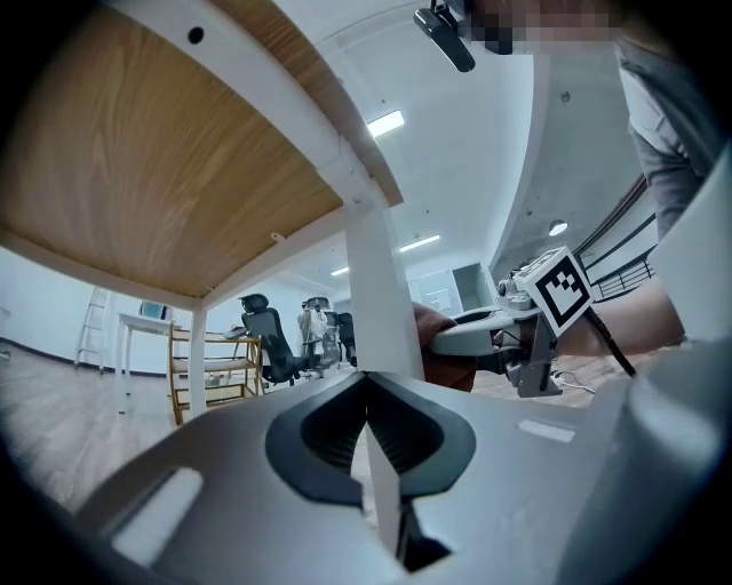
Q1. Point (499, 378) or point (486, 303), farther from camera?
A1. point (486, 303)

Q2. farther from camera: point (244, 150) than point (249, 307)? (yes/no)
A2. no

Q3. What's the depth of point (448, 239) in this frame, in feet? No need to be exact. Say it as you would aloud.
A3. sixteen feet

Q4. How far does point (470, 232) lie from the point of view of this shot, in feet? No need to be exact. Say it as you would aloud.
A4. fifteen feet

